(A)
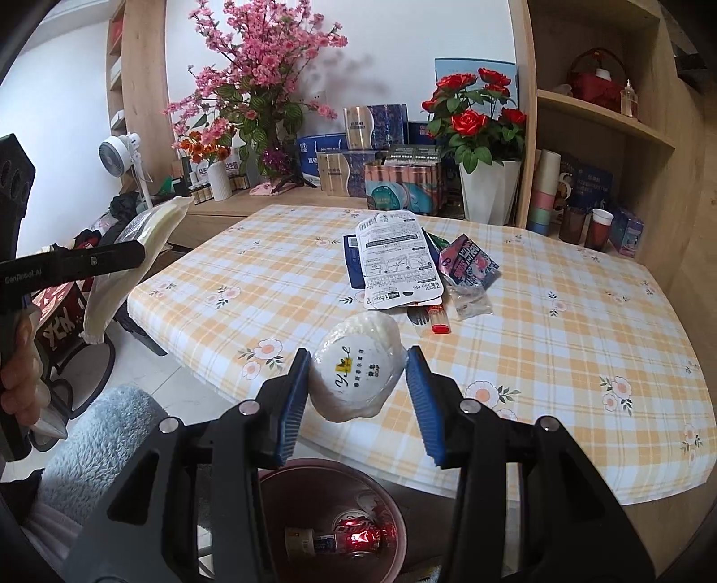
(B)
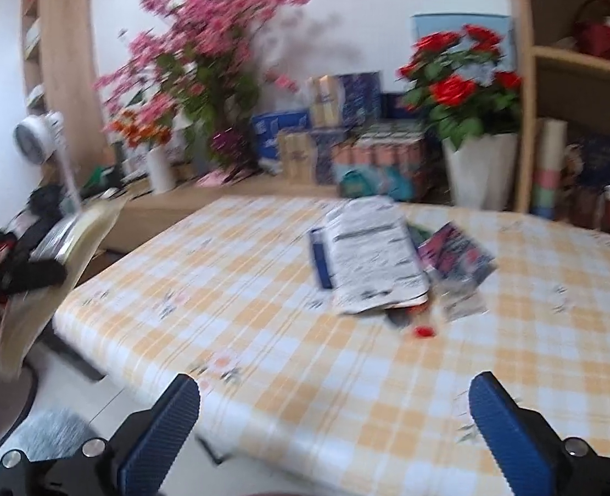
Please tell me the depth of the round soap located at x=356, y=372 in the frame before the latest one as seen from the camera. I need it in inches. Roughly 4.3 in from the viewpoint.
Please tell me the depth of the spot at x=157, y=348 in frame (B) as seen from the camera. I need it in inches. Roughly 15.4 in.
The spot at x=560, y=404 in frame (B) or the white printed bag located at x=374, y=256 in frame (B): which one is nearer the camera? The spot at x=560, y=404 in frame (B) is in front.
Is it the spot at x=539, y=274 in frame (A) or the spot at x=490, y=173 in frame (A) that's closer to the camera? The closer one is the spot at x=539, y=274 in frame (A).
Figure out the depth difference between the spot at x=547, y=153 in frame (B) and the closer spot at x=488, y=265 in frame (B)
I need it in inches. It's 4.4 in farther away.
